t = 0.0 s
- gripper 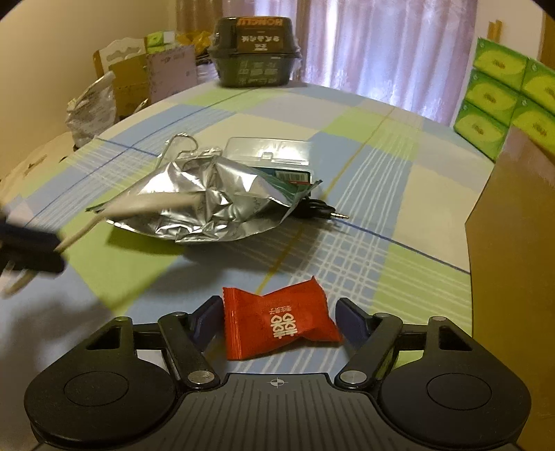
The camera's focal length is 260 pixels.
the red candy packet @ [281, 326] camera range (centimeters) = 14.1
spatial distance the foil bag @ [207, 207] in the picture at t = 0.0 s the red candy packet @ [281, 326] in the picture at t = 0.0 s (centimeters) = 9.5
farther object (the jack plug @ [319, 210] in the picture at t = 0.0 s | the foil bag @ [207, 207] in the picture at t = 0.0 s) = jack plug
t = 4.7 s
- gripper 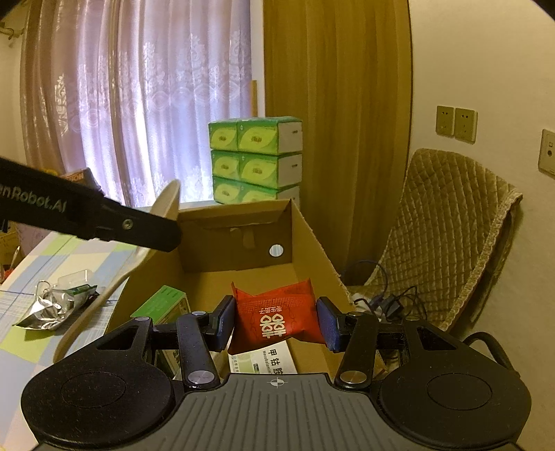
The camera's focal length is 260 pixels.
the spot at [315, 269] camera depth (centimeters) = 31.2
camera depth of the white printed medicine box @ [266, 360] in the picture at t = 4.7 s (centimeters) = 27.1
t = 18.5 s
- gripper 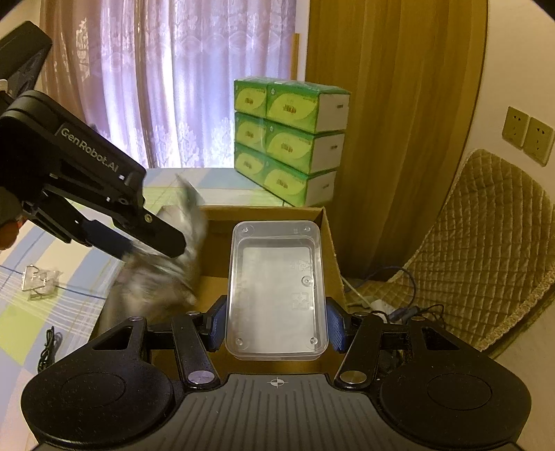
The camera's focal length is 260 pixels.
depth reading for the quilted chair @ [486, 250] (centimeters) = 45.0
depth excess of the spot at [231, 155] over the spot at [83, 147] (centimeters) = 144.8
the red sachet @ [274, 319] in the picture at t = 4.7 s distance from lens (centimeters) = 12.9
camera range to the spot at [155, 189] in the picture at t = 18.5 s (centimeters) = 59.8
